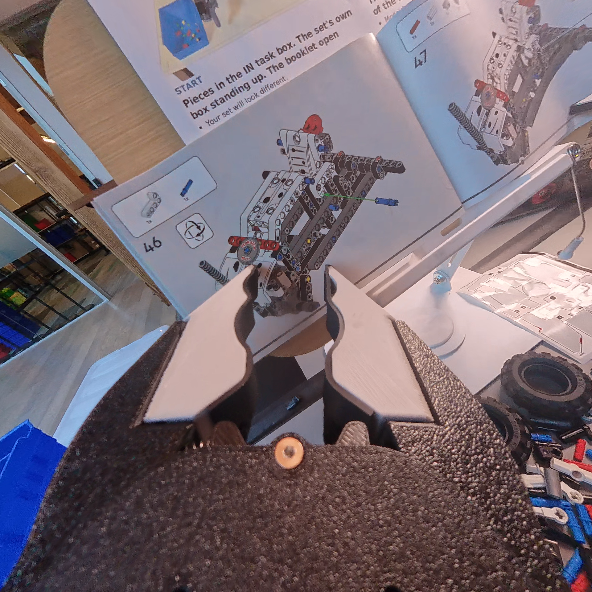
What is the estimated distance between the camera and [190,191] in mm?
137

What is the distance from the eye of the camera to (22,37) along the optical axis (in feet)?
7.675

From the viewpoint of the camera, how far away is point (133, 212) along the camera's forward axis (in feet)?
0.441

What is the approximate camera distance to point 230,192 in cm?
14.0

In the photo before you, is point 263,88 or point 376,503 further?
point 263,88

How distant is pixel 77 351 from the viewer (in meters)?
2.541

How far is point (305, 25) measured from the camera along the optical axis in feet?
0.474

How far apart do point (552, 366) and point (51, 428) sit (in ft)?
8.518

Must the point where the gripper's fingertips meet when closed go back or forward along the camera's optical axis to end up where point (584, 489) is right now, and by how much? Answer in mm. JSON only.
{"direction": "forward", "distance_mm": 19}

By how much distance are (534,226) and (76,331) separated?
408.5 cm

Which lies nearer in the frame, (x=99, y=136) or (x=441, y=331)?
(x=99, y=136)

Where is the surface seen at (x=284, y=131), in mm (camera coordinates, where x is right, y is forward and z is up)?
(-7, 140, 93)

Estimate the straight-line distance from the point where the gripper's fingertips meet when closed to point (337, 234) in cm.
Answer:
3.5

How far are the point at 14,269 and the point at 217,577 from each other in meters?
5.082

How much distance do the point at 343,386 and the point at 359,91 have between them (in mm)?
168

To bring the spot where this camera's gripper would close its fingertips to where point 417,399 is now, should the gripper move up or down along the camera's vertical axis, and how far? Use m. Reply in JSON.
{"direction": "down", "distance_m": 0.042}

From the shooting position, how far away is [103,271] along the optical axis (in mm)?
4747

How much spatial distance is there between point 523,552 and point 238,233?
149 mm

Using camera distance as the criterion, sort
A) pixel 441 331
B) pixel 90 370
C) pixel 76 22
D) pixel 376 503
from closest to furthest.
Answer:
pixel 376 503 → pixel 76 22 → pixel 441 331 → pixel 90 370

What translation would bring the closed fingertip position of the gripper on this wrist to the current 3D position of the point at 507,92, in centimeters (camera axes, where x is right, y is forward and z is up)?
(13.7, 0.9, 11.8)

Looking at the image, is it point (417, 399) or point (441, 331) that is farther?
point (441, 331)

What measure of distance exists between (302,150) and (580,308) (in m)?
0.317

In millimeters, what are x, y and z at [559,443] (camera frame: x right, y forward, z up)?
(202, 191, -114)

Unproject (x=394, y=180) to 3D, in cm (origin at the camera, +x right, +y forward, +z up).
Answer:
(6.2, 15.5, 7.2)

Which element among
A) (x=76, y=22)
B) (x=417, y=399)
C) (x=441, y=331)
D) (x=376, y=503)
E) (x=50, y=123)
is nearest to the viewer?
(x=376, y=503)

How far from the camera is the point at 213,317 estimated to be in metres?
0.096

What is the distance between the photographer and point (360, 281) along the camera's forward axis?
15.9 cm
